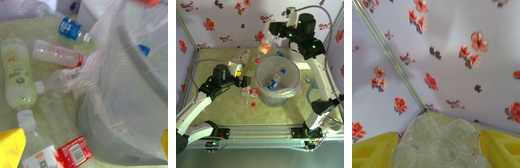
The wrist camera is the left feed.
Tell me how far the end effector's fingertips are from the yellowish bottle at (16,79). -> around 26.7 centimeters
